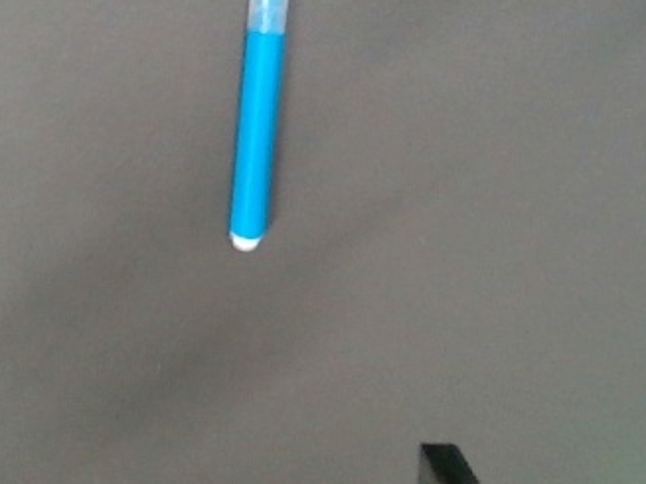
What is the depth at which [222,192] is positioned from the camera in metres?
0.337

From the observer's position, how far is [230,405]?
15.57 inches

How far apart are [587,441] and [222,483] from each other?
20.9 cm

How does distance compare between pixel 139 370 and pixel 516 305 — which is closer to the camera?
pixel 139 370

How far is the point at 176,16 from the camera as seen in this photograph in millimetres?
296

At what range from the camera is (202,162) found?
0.329 meters

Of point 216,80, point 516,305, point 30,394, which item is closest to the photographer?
point 216,80

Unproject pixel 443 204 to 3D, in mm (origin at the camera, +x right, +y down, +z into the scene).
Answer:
(55, -18, 364)

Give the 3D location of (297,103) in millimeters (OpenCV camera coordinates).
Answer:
(-12, -59, 325)

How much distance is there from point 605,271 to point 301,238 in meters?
0.159

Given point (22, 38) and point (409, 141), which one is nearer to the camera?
point (22, 38)

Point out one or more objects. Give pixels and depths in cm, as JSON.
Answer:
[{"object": "blue marker", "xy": [259, 93], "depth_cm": 30.5}]

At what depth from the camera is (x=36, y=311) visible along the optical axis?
1.133ft

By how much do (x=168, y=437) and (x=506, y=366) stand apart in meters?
0.181

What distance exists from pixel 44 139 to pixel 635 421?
36.0cm

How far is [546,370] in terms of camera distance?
428 millimetres

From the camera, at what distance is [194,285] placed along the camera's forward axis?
35.7 cm

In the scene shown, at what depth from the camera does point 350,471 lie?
1.427 ft
